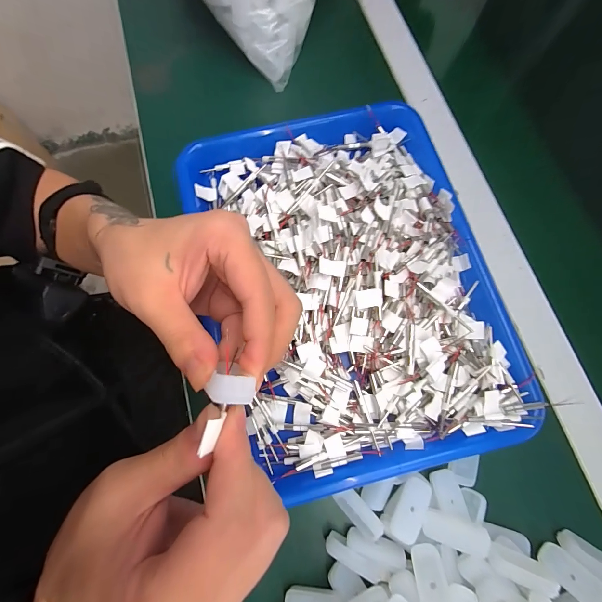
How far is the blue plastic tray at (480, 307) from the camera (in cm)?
27.4
